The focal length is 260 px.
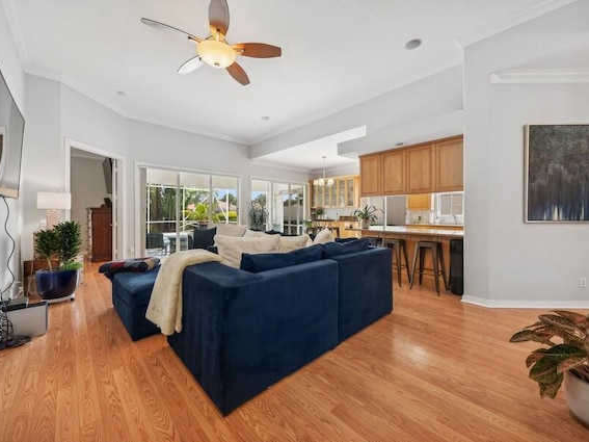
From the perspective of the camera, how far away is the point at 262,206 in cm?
787

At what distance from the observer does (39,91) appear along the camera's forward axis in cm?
374

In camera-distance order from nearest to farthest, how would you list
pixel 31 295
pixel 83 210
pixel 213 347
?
1. pixel 213 347
2. pixel 31 295
3. pixel 83 210

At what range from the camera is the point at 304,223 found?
8.98 m

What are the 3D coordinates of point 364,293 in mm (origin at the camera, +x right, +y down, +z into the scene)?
(676, 705, 2563)

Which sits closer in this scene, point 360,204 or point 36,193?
point 36,193

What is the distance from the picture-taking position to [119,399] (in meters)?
1.59

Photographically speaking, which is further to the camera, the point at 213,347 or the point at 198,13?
the point at 198,13

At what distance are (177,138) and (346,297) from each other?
17.6 ft

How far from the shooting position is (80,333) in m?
2.46

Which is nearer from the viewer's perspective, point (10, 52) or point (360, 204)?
point (10, 52)

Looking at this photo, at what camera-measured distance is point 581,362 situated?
4.15 feet

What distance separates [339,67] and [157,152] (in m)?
4.10

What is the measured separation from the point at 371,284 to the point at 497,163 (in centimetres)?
219

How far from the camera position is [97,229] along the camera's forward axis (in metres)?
5.97

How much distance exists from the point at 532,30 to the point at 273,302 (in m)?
3.80

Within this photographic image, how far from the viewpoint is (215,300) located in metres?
1.46

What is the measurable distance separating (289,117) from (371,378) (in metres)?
4.99

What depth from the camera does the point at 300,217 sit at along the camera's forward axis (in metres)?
9.45

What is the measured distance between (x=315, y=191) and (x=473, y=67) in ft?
21.8

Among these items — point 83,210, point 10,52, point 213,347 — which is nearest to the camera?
point 213,347

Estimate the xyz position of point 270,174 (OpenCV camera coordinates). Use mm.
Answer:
(-722, -1421, 8057)

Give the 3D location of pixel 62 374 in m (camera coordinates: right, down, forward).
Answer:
(-1.60, 1.06, 1.83)
